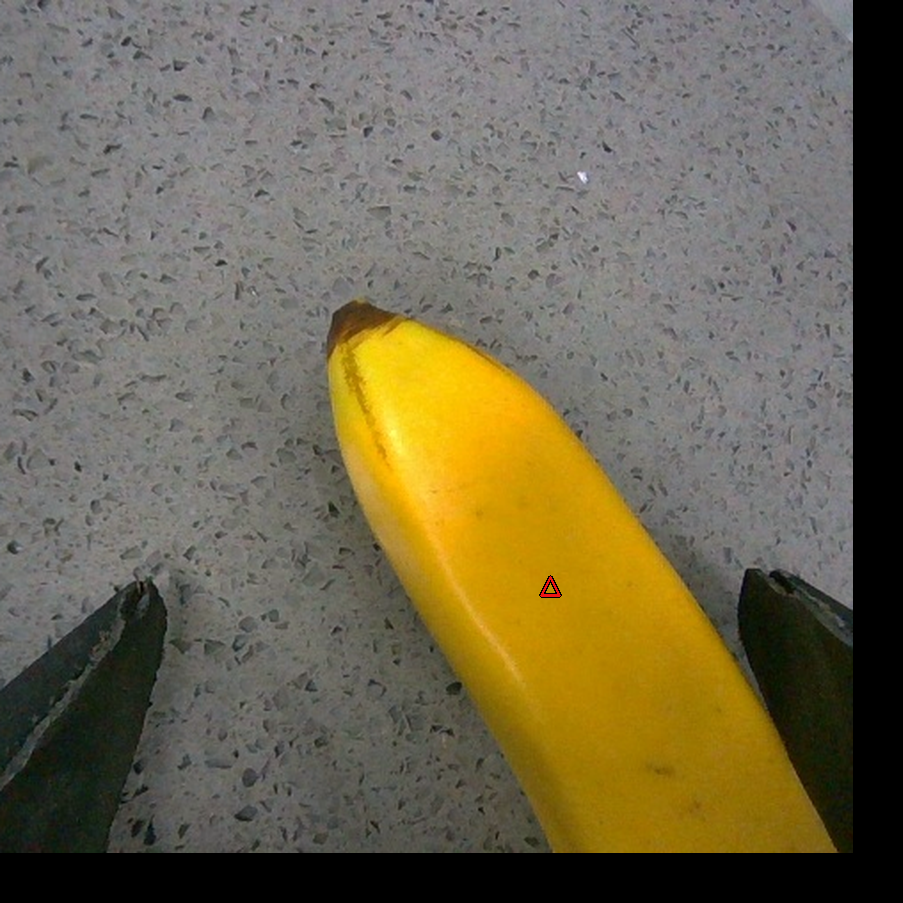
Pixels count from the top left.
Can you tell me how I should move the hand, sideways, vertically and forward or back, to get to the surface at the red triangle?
0.016 m to the right, then 0.004 m up, then 0.003 m back.
